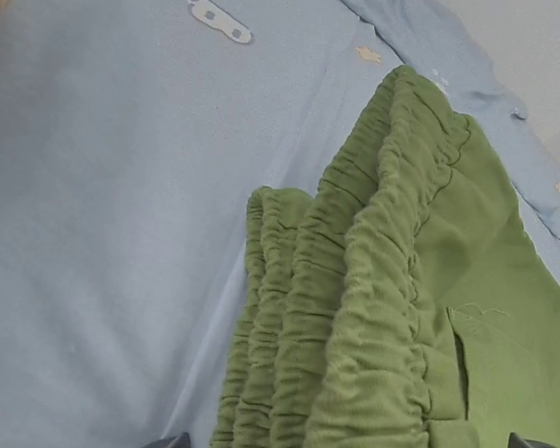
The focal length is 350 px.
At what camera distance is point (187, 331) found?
0.308 ft

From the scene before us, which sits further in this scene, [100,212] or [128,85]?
[128,85]

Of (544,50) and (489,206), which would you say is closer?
(489,206)

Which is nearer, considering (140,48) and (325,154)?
(140,48)

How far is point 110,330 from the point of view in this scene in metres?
0.084

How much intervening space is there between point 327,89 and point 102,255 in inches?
7.44

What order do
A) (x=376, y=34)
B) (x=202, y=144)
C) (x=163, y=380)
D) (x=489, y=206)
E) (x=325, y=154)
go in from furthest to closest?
1. (x=376, y=34)
2. (x=325, y=154)
3. (x=202, y=144)
4. (x=489, y=206)
5. (x=163, y=380)

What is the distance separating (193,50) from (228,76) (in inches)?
0.87

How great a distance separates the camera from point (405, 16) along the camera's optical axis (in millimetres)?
434

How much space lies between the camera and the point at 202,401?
0.085 meters

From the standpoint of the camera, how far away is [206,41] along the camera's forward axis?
17.8cm

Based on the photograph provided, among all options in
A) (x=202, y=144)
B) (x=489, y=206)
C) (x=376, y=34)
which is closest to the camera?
(x=489, y=206)

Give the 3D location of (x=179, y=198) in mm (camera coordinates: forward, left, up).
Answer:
(118, 34, 9)

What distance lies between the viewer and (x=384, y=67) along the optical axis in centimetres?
35.2

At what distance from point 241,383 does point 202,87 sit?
0.419ft

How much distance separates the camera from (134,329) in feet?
0.286

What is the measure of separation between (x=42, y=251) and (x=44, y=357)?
0.027 meters

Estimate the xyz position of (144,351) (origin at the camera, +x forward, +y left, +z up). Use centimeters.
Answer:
(8.5, 3.6, -3.2)

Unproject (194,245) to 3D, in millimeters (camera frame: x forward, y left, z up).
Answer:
(111, 27, -7)

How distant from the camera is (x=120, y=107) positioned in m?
0.124

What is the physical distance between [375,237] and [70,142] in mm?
98

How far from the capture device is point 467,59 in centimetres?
52.2

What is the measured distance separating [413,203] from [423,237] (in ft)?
0.075
